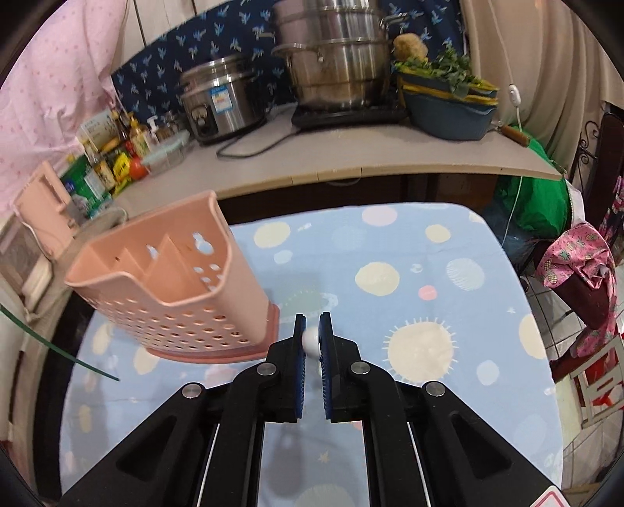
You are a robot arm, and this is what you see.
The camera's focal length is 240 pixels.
The picture puts the spot at pixel (484, 343) at a depth of 176 mm.
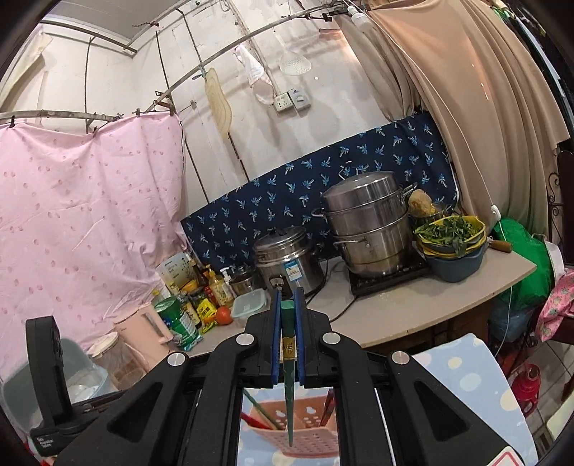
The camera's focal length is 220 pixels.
The picture puts the spot at pixel (463, 291) at a depth of 474 mm.
